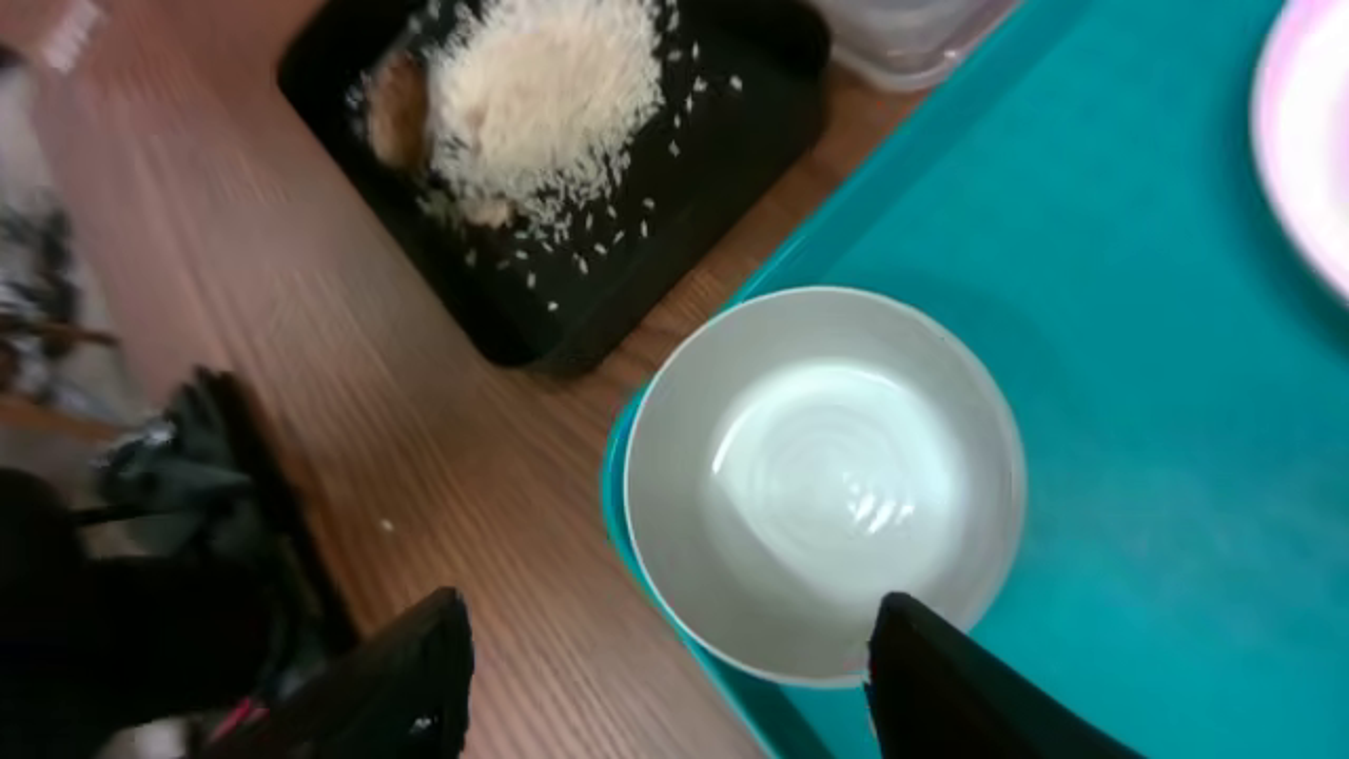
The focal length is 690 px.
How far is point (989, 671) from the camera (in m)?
0.069
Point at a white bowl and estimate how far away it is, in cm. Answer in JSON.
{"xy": [823, 485], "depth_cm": 25.1}
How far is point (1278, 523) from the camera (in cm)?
20.3
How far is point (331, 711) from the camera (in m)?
0.061
